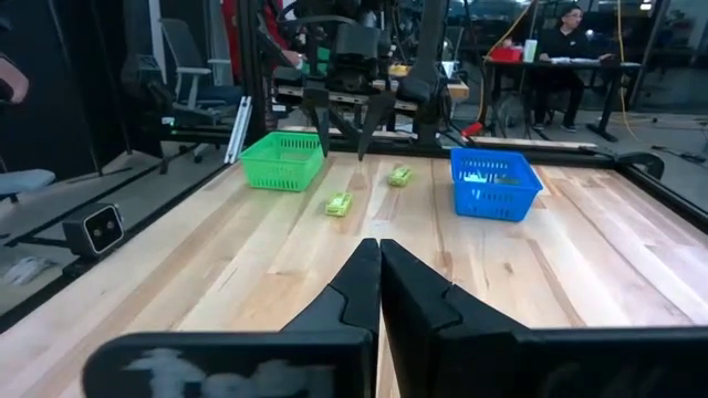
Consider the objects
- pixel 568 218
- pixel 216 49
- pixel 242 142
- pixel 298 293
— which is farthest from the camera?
pixel 216 49

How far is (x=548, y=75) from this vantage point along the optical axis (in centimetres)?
342.0

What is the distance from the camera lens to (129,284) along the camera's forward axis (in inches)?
14.19

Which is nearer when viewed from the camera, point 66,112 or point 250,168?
point 250,168

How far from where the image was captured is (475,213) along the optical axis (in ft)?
1.649

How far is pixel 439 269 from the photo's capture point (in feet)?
1.295

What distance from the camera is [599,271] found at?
1.295ft

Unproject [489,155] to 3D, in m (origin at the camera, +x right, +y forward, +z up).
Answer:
(0.230, 0.600, 0.073)

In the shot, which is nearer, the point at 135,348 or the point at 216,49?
the point at 135,348

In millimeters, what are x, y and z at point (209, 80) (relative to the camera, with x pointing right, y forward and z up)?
(-1123, 2829, 937)

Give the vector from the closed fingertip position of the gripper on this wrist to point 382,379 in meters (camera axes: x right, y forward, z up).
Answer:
(0.012, 0.159, -0.117)

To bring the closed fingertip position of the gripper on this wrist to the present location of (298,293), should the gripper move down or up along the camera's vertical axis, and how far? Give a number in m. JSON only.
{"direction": "down", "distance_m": 0.075}

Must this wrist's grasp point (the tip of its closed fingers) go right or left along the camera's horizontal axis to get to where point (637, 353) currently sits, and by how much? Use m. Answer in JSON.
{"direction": "right", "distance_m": 0.017}

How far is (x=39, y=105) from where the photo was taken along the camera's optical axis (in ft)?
7.092

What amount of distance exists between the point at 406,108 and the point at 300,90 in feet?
0.426

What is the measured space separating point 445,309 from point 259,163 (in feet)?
1.719

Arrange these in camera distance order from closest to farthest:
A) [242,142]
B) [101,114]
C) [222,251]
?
1. [222,251]
2. [242,142]
3. [101,114]

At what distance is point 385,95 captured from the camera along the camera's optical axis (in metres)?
0.408

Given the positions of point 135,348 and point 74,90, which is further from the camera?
point 74,90

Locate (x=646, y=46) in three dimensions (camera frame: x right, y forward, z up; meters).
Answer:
(2.842, 3.433, 1.464)

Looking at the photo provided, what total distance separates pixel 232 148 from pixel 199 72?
7.693ft

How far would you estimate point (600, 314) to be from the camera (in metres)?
0.334

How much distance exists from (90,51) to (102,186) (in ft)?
3.014

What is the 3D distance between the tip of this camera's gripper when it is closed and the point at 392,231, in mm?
361

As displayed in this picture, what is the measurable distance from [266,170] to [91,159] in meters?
2.596

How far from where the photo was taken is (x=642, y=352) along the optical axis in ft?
0.111

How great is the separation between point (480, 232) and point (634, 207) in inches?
10.86
